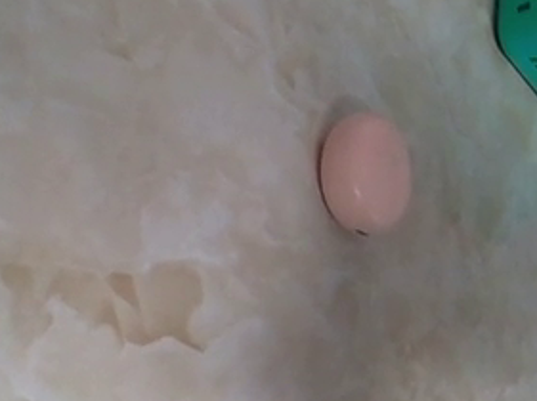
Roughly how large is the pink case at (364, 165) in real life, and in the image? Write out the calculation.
True size ≈ 4.8 cm
Opposite edges: (364, 111), (364, 233)
Apparent size = 233 - 111 = 122 px
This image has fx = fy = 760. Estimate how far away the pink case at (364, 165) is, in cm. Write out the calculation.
Distance = focal length * true size / apparent size = 760 * 4.8 / 122 = 29.9 cm
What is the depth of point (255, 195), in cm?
26.8
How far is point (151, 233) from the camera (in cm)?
23.1
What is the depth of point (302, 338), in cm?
28.4
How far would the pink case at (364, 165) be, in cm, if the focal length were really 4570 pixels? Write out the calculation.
Distance = focal length * true size / apparent size = 4570 * 4.8 / 122 = 179.8 cm
